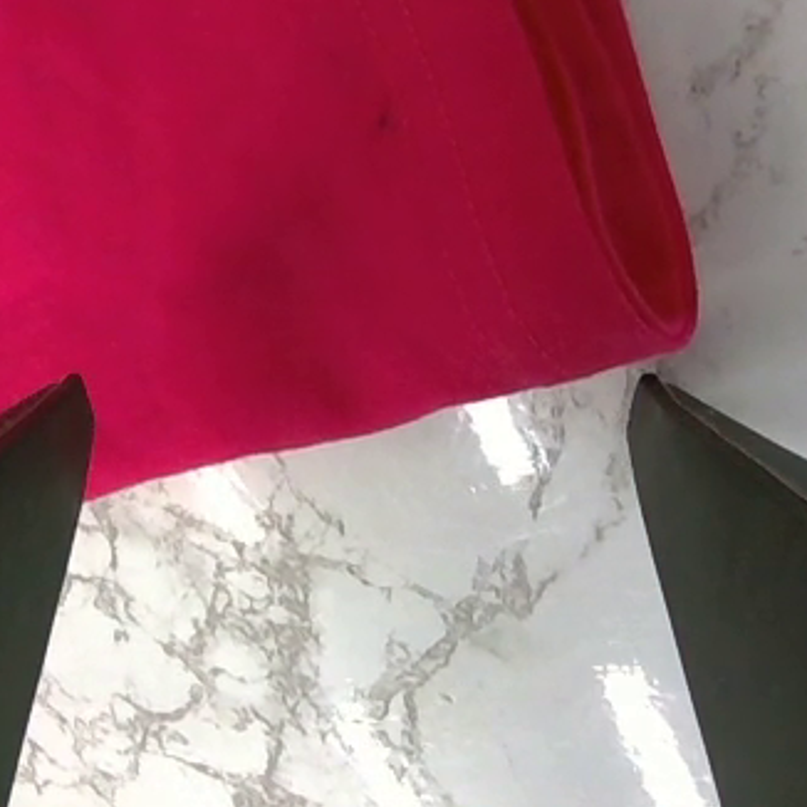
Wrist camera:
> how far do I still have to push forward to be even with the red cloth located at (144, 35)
Roughly 4.9 cm ahead of the tips.
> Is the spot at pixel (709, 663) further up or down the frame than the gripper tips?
In the frame, the spot at pixel (709, 663) appears further down.
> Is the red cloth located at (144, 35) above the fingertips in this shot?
Yes.
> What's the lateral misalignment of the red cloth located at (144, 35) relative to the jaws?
3.4 cm left or so.
